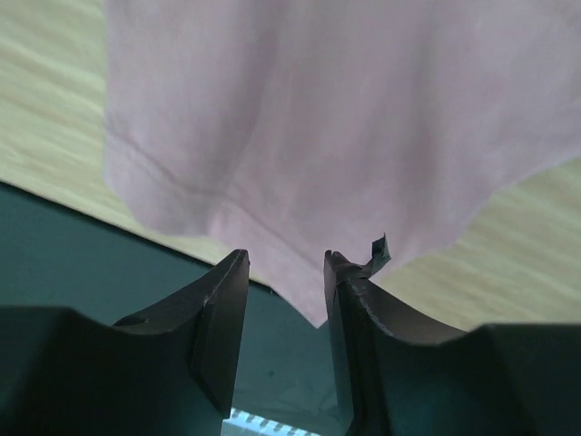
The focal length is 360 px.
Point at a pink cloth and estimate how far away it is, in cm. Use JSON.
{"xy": [289, 131], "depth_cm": 15.9}
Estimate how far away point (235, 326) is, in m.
0.117
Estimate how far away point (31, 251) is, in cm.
19.9
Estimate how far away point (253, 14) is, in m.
0.138
